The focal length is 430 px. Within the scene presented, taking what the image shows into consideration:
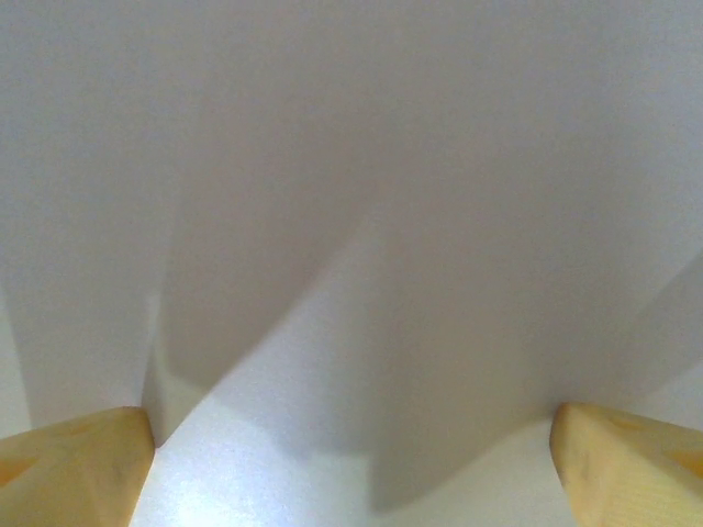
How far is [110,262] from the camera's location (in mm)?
83

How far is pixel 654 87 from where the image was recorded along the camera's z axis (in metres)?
0.073

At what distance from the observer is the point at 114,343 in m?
0.088

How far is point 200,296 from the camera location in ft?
0.278

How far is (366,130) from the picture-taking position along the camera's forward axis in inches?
2.95

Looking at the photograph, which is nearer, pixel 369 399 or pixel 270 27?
pixel 270 27

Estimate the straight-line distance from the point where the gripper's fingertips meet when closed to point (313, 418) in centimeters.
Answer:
0.8

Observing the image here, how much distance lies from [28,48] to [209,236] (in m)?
0.042

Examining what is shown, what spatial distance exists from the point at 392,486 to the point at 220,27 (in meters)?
0.100

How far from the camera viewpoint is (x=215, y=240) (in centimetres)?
8.1

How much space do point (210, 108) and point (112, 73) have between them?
1.7cm

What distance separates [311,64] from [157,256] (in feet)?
0.148

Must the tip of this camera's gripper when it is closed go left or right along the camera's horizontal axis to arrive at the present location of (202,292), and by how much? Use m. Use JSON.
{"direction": "left", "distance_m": 0.029}

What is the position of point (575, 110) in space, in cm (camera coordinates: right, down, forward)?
(4.0, -2.7, 7.4)

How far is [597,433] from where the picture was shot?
0.255ft

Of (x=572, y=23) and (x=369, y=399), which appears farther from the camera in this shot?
(x=369, y=399)

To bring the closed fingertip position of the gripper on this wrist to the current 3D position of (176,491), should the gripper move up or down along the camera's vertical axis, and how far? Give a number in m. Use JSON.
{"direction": "down", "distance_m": 0.018}

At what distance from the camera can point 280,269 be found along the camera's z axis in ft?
0.272

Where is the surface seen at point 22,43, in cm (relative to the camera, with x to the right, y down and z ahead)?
(-5.4, -3.7, 7.1)

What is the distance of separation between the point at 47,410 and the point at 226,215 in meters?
0.061

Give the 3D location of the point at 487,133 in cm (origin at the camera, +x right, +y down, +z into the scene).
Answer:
(2.5, -2.3, 7.5)

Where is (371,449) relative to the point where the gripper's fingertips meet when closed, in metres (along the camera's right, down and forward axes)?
(0.005, 0.006, 0.003)

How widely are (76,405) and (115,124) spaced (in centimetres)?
6.1

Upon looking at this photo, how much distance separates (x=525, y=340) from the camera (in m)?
0.087
